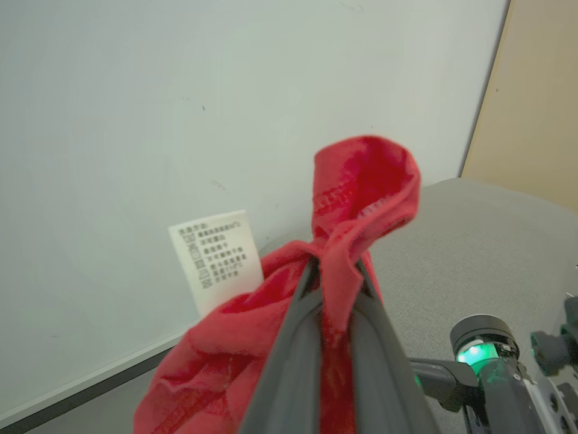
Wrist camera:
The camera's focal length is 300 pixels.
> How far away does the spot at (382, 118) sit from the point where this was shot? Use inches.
The camera is 39.7 in from the spot at (382, 118).
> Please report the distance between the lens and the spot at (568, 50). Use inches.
It's about 37.3 in away.
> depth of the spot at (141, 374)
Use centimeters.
It's roughly 73.9 cm from the lens.
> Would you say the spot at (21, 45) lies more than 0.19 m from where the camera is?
yep
